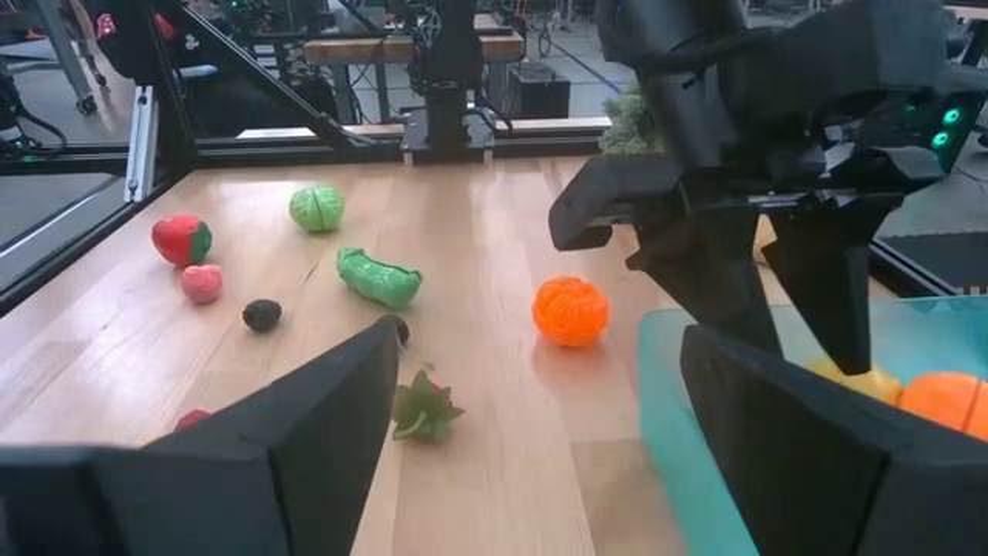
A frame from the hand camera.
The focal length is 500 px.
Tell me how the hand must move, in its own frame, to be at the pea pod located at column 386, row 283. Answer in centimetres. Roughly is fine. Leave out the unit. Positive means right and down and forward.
-9, 8, 26

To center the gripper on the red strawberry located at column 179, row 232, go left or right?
left

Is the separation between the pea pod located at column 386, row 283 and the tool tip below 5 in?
no

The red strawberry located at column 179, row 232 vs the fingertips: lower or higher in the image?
higher

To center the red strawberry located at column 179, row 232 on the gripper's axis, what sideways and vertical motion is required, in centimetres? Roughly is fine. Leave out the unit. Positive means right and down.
-28, 6

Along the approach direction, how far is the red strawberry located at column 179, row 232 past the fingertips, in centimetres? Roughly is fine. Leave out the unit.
32

